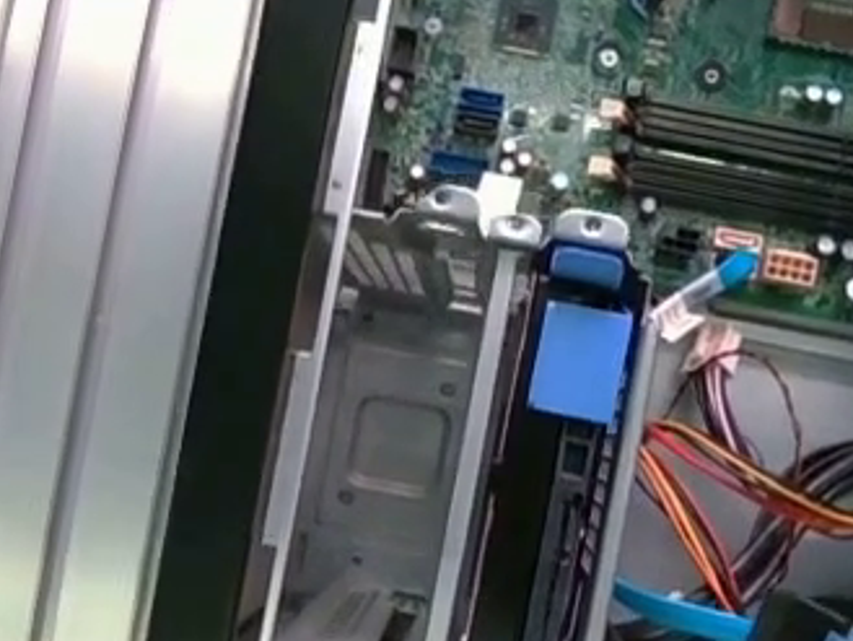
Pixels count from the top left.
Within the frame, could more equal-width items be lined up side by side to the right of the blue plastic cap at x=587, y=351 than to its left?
no
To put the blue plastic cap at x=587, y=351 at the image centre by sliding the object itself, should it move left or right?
left
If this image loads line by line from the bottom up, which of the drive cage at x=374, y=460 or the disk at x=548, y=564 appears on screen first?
the disk
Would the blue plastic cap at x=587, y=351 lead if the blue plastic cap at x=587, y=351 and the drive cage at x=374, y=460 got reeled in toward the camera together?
yes
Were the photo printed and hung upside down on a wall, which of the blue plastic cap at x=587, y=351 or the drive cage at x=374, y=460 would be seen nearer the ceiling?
the drive cage
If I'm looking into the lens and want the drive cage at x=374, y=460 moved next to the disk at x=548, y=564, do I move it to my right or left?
left
